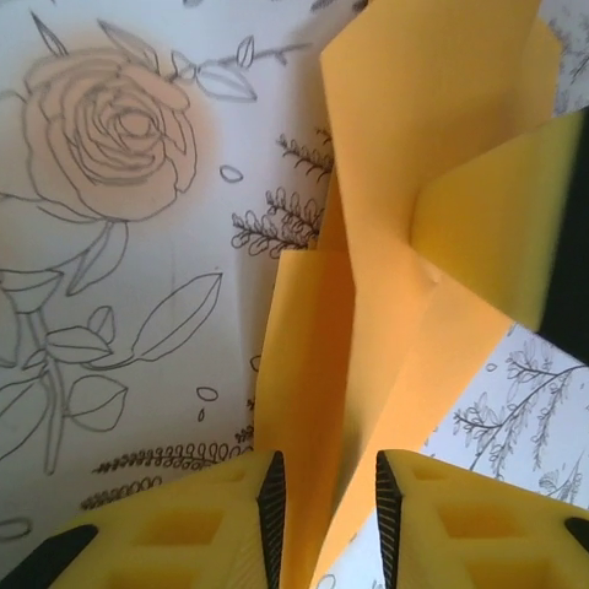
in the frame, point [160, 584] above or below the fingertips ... Below.
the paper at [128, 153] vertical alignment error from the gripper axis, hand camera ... Up: 0.059 m.
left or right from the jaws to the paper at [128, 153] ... Left.
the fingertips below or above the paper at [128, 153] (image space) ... Below.
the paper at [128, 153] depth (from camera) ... 0.076 m.
